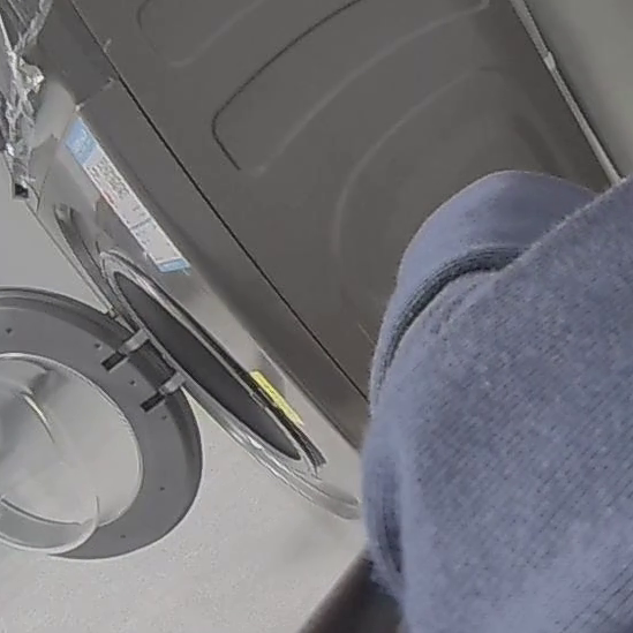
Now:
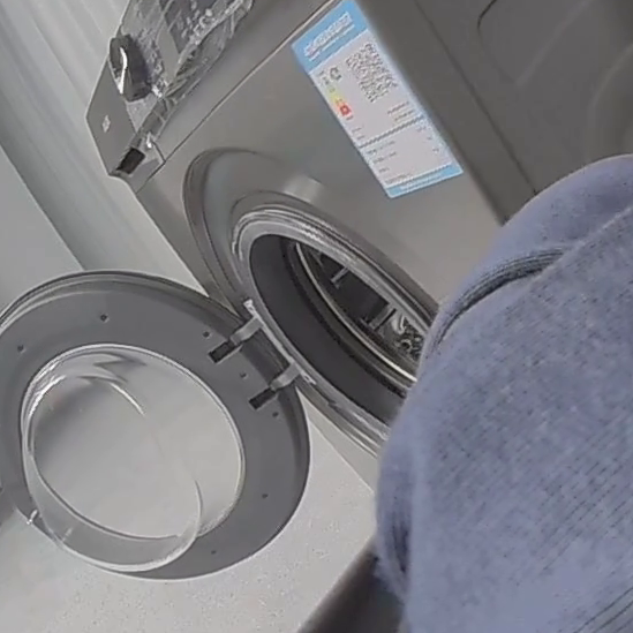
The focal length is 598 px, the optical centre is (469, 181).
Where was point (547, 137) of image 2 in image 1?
[283, 223]
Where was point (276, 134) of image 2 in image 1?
[85, 202]
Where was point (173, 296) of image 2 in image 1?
[68, 312]
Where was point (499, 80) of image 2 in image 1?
[230, 174]
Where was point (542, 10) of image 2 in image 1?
[295, 93]
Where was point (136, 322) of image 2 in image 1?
[37, 335]
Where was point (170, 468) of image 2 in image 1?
[71, 463]
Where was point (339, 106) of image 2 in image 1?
[106, 195]
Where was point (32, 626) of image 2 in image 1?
out of view
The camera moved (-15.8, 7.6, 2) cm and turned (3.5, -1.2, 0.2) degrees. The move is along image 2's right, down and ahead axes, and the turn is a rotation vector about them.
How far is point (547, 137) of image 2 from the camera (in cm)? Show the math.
In image 1: (283, 223)
Lens distortion: small
Corrected for the turn = (283, 223) rotated by (-3.5, 1.2, -0.2) degrees = (296, 260)
Shift in x = 296 - 547 = -251 px
Pixels from centre = 296 - 469 = -173 px
Depth = (focal length * move right - pixels from centre * move ahead) / shift = (598 * (-15.8) - (-173) * 2) / (-251) = (-9448.4 - (-346)) / (-251) = -9102.4 / (-251) = 36.3 cm
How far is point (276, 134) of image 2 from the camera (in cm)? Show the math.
In image 1: (85, 202)
Lens distortion: too large to triangulate
Depth ≈ 40.5 cm
